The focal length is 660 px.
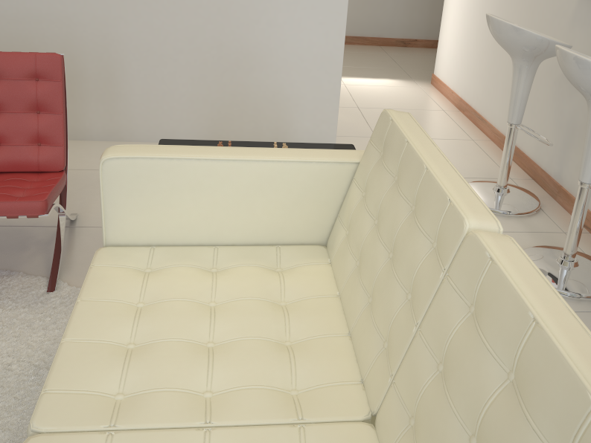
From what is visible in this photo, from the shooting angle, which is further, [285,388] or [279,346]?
[279,346]

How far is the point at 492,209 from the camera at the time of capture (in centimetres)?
351

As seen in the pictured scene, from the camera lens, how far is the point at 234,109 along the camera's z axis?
4125 millimetres

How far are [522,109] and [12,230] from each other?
259 cm

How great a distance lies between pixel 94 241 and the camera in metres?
2.99

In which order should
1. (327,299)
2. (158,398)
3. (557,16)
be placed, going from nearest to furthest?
1. (158,398)
2. (327,299)
3. (557,16)

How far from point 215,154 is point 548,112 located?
8.33 ft

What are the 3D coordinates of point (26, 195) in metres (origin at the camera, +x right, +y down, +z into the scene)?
(-1.03, -0.10, 2.54)

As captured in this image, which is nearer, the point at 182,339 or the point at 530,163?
the point at 182,339

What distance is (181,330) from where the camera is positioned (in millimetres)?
1719

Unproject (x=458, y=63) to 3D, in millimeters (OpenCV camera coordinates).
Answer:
(1336, -1298, 5316)

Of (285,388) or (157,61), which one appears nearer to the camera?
(285,388)

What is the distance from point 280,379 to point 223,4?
111 inches

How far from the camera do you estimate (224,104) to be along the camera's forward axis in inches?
162

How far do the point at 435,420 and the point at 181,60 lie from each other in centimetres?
320

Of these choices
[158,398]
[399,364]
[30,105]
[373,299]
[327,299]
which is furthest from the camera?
[30,105]

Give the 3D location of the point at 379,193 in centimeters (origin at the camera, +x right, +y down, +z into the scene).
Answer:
(23, -8, 179)

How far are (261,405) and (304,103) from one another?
2.90 metres

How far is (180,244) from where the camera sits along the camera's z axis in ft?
6.93

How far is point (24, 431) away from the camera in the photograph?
6.45 ft

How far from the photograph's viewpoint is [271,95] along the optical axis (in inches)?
162

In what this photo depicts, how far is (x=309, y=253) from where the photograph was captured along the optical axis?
210 centimetres

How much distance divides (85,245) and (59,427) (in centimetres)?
165
